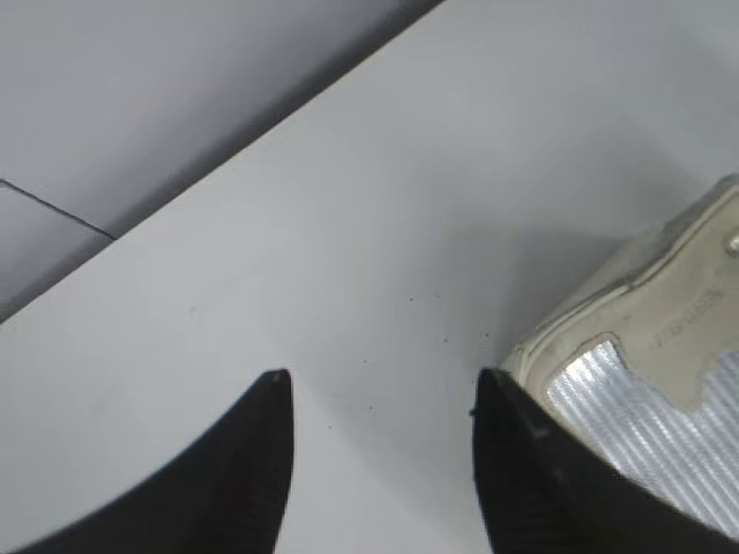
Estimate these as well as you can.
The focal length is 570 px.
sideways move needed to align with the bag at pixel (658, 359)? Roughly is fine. right by 5in
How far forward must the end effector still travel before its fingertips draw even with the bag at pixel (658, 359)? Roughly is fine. around 5in
